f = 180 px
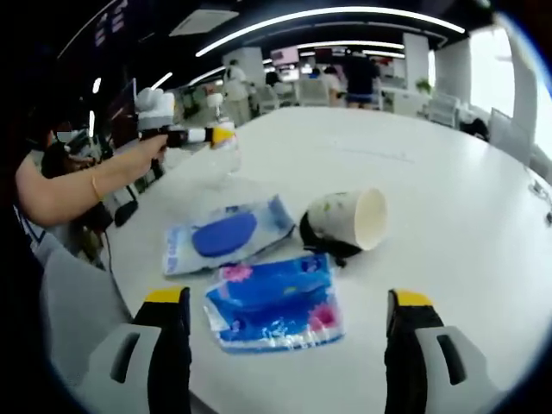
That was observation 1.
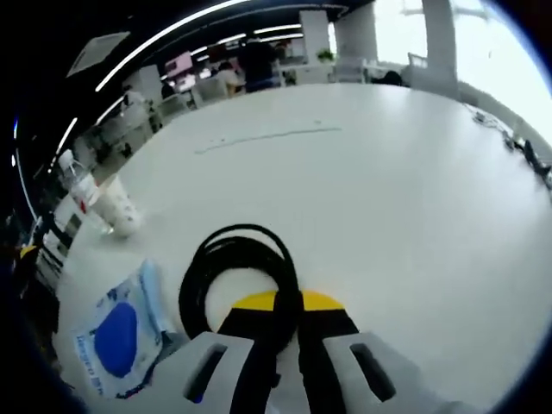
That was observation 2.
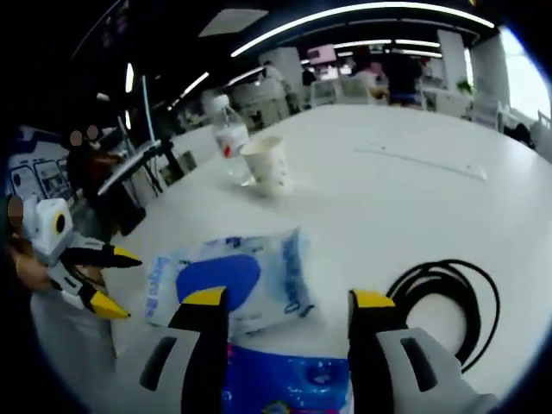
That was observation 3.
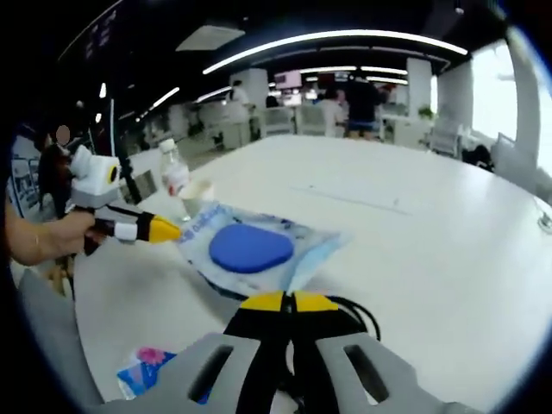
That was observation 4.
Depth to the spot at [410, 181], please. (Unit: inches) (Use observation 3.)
9.2 inches
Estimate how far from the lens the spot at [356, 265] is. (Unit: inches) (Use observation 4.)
8.9 inches
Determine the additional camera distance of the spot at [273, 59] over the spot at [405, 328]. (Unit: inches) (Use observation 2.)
68.2 inches
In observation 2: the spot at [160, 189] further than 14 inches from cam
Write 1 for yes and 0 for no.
0
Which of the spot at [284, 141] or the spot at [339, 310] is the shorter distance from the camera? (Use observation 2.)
the spot at [339, 310]
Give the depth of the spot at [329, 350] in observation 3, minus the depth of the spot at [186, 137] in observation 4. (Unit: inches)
-172.7 inches
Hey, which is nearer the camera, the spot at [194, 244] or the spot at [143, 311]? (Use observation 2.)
the spot at [143, 311]
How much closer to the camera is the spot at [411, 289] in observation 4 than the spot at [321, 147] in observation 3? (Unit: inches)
9.0 inches
